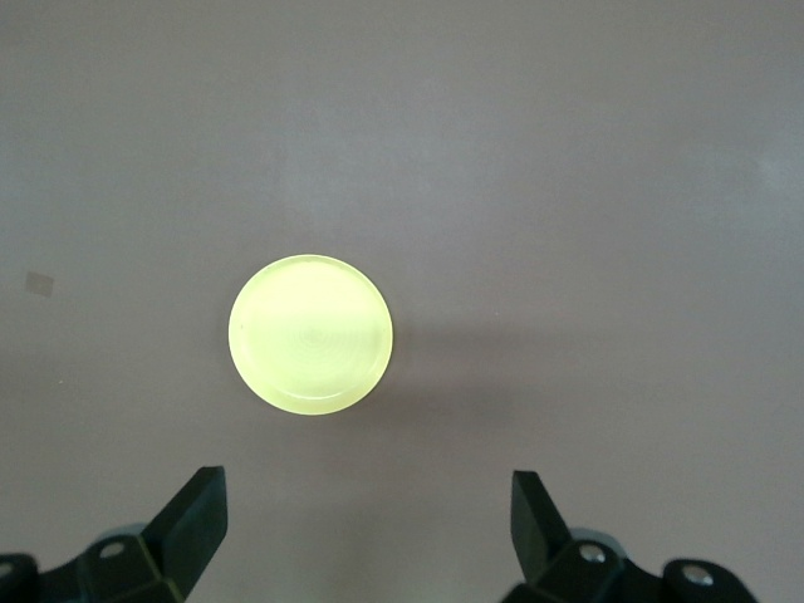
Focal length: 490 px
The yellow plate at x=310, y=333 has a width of 189 mm.
